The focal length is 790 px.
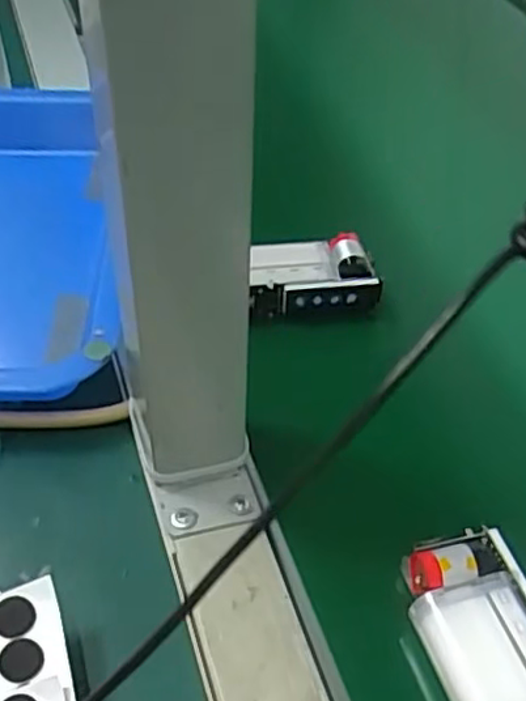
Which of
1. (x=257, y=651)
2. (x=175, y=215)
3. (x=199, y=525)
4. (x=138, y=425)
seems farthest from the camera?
(x=175, y=215)

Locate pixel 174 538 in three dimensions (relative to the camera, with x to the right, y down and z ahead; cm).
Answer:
(-3.6, 7.6, 31.1)

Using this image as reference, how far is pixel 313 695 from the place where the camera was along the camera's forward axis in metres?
0.265

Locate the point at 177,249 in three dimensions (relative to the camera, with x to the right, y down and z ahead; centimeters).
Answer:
(-4.9, -5.5, 46.3)

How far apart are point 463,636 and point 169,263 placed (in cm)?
28.7

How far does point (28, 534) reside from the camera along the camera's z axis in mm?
315

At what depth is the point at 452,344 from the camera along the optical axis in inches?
26.95

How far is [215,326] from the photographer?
1.740 ft

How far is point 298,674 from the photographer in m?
0.270

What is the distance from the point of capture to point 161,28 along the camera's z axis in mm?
272

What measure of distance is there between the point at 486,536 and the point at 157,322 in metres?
0.290

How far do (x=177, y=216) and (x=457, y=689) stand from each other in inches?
11.05

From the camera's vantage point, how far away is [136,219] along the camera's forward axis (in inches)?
17.24

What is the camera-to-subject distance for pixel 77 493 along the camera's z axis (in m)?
0.333

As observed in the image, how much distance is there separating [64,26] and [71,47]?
0.021 meters

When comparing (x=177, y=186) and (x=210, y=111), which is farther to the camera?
(x=177, y=186)

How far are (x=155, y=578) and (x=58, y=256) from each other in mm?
232

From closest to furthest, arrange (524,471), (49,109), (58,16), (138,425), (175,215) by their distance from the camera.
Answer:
(138,425), (175,215), (49,109), (524,471), (58,16)

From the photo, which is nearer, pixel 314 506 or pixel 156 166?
pixel 156 166

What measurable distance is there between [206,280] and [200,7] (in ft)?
0.798

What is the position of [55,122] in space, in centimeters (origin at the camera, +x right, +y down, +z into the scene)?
(-12.8, -13.7, 51.7)

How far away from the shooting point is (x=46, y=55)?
92.4 cm

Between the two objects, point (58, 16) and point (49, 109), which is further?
point (58, 16)
